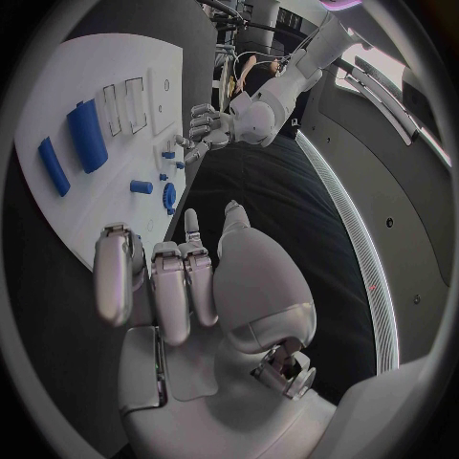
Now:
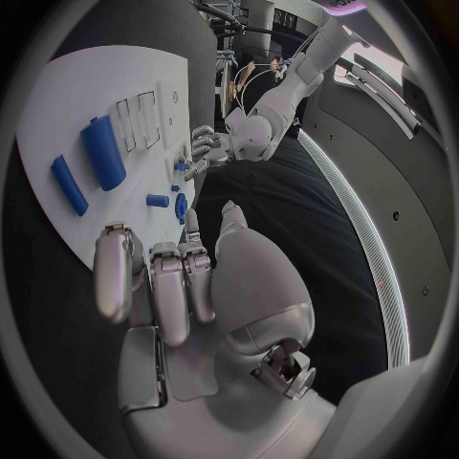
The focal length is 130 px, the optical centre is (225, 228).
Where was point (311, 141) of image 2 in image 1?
[308, 142]
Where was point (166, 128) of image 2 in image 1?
[155, 115]
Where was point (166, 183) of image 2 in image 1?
[154, 170]
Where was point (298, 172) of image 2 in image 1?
[294, 172]
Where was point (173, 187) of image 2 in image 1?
[161, 176]
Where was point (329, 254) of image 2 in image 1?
[321, 256]
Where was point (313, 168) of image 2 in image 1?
[309, 170]
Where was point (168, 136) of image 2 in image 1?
[157, 123]
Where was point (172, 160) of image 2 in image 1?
[160, 148]
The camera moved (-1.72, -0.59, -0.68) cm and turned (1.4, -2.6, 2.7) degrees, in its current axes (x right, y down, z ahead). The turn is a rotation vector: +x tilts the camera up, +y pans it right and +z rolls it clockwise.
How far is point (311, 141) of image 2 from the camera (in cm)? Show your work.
Match in image 1: (308, 142)
Lens distortion: too large to triangulate
Depth ≈ 214.6 cm
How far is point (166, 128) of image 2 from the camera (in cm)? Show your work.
Match in image 1: (155, 115)
Lens distortion: too large to triangulate
Depth ≈ 20.0 cm
